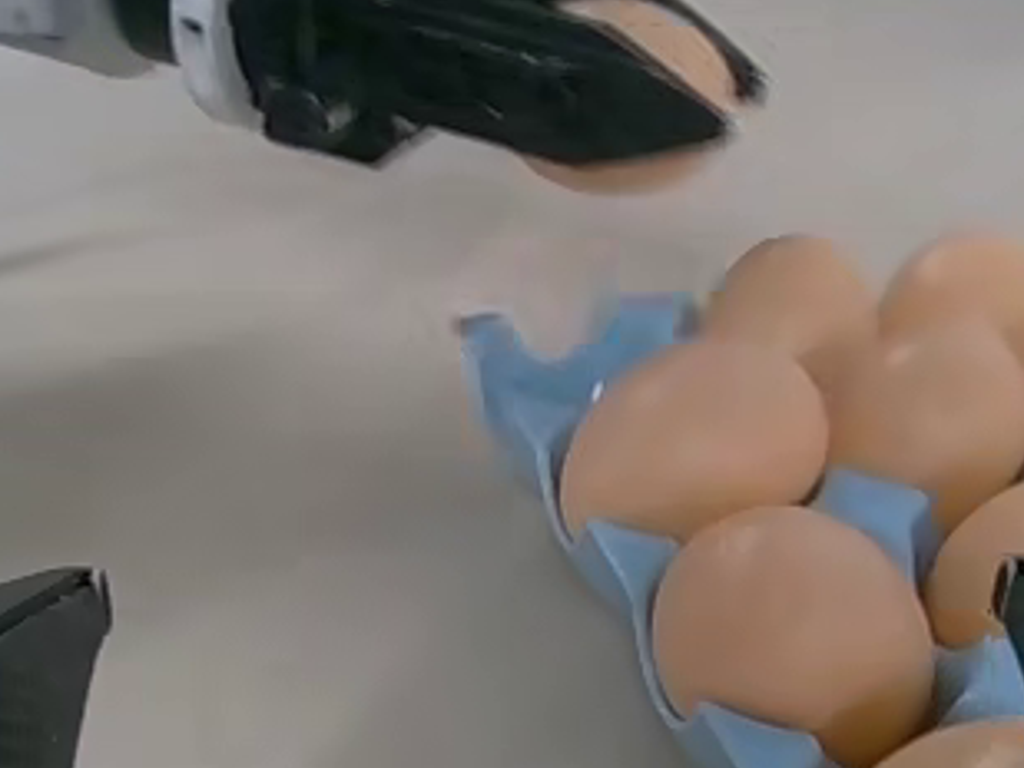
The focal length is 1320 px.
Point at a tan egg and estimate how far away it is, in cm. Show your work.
Position in the image: (790, 620)
Edge pixels: (659, 584), (934, 672)
Apparent size = √((934 - 659)² + (672 - 584)²) = 289 px
Physical size ≈ 4.6 cm
Distance = focal length · physical size / apparent size = 1320 · 4.6 / 289 = 21.0 cm
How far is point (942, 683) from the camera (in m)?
0.213
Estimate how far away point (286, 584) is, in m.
0.273
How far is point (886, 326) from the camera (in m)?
0.313
